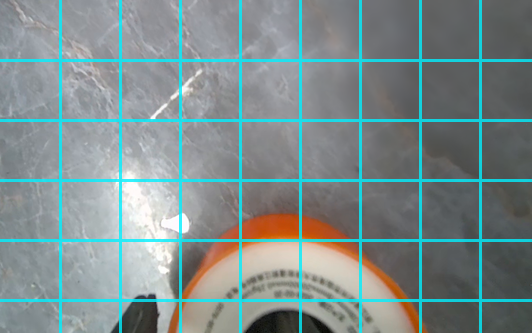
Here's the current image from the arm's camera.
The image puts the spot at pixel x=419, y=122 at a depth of 0.106 meters.
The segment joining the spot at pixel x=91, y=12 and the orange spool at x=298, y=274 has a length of 0.111 meters.
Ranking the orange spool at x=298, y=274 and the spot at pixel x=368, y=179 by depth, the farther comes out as the spot at pixel x=368, y=179.
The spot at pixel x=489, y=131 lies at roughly 0.107 meters from the camera.
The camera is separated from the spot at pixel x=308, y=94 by 0.104 meters.
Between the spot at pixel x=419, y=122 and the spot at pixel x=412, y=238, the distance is 0.036 meters.
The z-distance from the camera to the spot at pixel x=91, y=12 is 0.099 meters.
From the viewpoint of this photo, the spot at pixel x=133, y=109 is 0.103 meters away.
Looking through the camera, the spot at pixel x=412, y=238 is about 0.110 meters away.
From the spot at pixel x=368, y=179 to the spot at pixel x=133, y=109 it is 0.086 meters.
